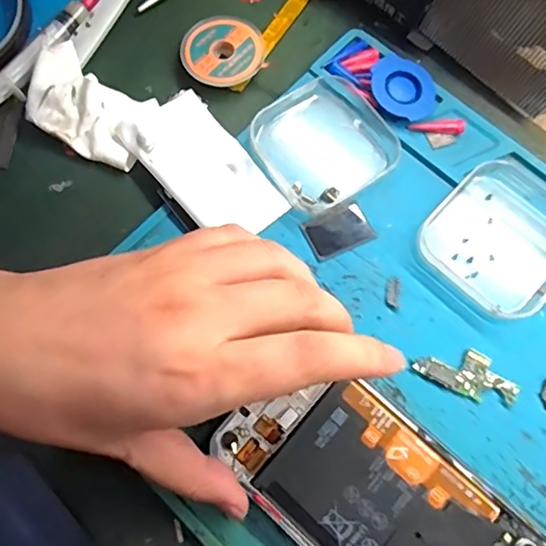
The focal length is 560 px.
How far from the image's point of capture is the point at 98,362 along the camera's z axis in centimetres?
18.4

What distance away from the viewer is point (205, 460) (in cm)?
22.9

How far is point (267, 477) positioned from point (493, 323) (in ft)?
0.423

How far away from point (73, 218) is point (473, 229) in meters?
0.202

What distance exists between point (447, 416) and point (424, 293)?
5.6 centimetres

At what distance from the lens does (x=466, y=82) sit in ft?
1.047

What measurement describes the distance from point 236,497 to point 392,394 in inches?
3.33

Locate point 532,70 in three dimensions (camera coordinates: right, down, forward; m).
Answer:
(0.127, -0.101, 0.289)

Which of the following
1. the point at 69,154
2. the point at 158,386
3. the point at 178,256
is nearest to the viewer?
the point at 158,386

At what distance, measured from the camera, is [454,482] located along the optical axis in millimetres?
252

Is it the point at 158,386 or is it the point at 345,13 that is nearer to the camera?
the point at 158,386

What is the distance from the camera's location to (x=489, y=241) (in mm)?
290

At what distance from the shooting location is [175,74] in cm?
29.6

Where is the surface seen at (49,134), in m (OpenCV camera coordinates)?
(-0.118, -0.073, 0.275)

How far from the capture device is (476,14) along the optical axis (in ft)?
0.933

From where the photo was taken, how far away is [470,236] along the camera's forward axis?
0.289m

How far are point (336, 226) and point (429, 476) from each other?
11.8 cm

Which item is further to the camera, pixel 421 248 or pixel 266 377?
pixel 421 248

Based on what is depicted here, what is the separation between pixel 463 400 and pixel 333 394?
6.1 centimetres

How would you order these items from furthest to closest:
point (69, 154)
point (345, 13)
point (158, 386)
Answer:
point (345, 13), point (69, 154), point (158, 386)

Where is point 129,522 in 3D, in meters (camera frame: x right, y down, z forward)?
(-0.064, 0.109, 0.247)

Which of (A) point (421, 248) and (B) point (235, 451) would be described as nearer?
(B) point (235, 451)

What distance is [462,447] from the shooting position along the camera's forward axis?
0.870 feet
